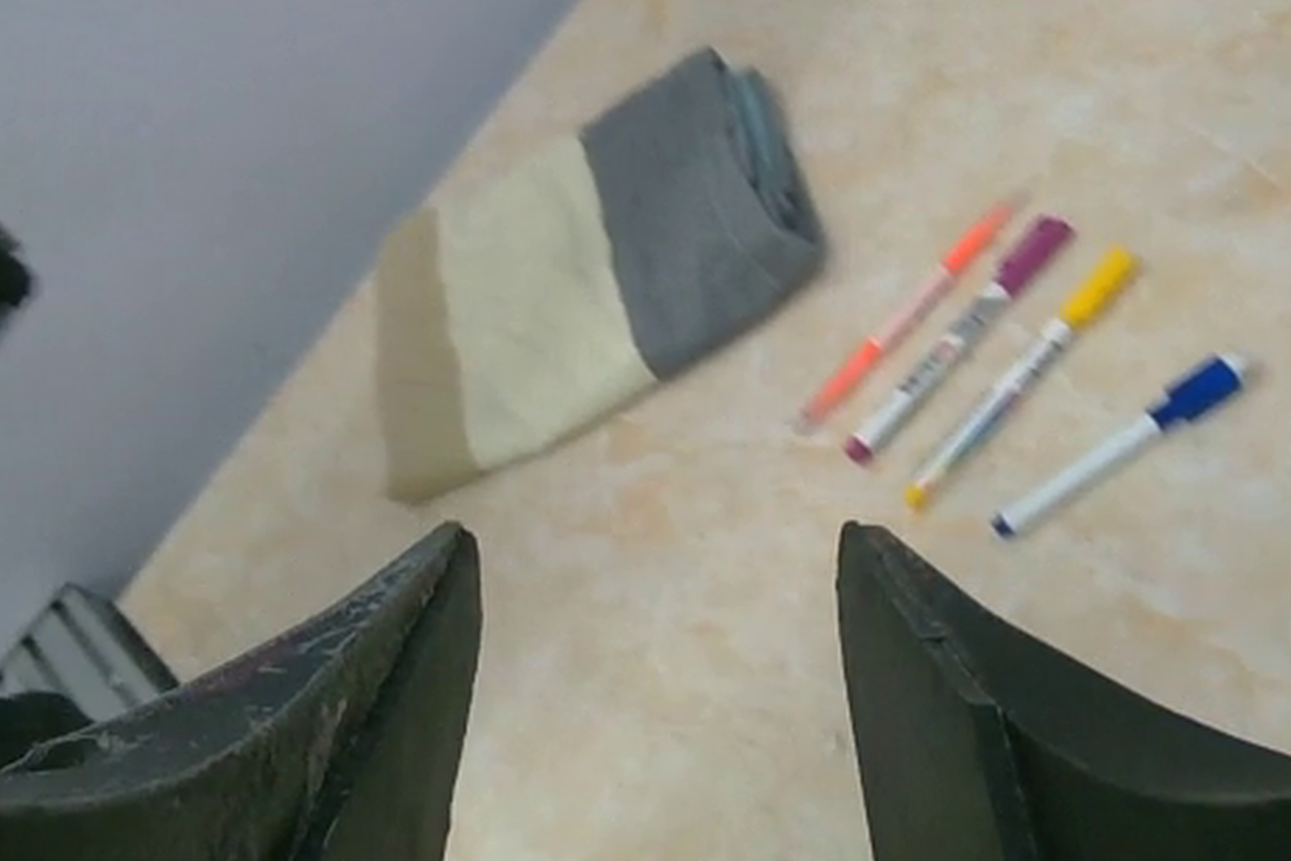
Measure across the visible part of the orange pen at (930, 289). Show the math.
Actual span ~ 14.6 cm
Edges: (800, 431), (1010, 203)
Span in pixels = sqrt((1010 - 800)**2 + (431 - 203)**2) = 310 px
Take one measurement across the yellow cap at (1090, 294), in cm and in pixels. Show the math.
Actual span ~ 3.9 cm
Edges: (1064, 321), (1129, 256)
Span in pixels = sqrt((1129 - 1064)**2 + (321 - 256)**2) = 92 px
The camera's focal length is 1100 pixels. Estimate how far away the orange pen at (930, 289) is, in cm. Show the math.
Distance = focal length * actual span / span in pixels = 1100 * 14.6 / 310 = 51.8 cm
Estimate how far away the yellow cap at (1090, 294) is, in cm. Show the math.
Distance = focal length * actual span / span in pixels = 1100 * 3.9 / 92 = 46.6 cm
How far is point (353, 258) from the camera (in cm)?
85.7
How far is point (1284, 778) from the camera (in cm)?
6.4
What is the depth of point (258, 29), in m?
0.77
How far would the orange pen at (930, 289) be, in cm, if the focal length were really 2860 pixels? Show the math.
Distance = focal length * actual span / span in pixels = 2860 * 14.6 / 310 = 134.7 cm
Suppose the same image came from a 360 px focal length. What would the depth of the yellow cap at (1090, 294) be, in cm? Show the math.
Distance = focal length * actual span / span in pixels = 360 * 3.9 / 92 = 15.3 cm
